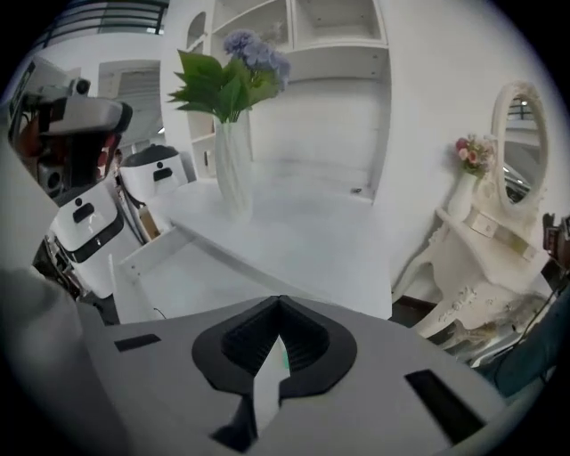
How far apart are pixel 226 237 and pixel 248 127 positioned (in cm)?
72.0

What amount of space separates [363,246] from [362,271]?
0.068 metres

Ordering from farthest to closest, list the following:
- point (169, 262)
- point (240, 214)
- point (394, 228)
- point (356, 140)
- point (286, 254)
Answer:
point (394, 228), point (356, 140), point (169, 262), point (240, 214), point (286, 254)

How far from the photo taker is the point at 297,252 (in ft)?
0.794

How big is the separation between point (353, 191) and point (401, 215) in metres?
0.329

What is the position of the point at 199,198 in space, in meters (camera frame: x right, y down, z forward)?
(-0.346, -0.123, 0.488)

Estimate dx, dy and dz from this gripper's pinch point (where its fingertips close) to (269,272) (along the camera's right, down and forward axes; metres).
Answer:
(-0.016, 0.017, 0.099)

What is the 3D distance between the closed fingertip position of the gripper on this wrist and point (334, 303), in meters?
0.103

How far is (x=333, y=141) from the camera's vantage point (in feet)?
1.729

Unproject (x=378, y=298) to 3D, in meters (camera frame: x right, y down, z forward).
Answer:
(0.134, 0.100, 0.156)

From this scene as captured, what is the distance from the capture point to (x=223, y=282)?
0.309 metres

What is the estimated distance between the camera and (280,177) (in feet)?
2.203

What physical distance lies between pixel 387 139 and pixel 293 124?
0.456 metres

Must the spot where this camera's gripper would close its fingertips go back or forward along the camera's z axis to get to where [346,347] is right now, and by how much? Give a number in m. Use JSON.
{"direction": "back", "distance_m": 0.062}

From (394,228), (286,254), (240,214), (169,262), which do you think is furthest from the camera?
(394,228)

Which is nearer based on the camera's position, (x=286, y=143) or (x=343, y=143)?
(x=343, y=143)

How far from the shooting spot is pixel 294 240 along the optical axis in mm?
268

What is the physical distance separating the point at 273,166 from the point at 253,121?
0.958ft

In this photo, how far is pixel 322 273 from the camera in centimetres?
20.1

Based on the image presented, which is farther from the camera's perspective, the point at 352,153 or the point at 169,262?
the point at 352,153

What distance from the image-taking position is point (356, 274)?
7.63 inches

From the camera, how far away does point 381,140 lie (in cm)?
35.3

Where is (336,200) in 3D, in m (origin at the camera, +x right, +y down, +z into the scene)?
(0.172, -0.091, 0.424)

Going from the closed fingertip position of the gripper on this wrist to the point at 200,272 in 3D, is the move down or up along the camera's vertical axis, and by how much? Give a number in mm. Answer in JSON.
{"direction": "down", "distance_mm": 70}

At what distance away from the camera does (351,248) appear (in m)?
0.246

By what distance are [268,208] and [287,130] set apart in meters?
0.487

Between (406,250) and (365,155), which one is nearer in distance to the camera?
(365,155)
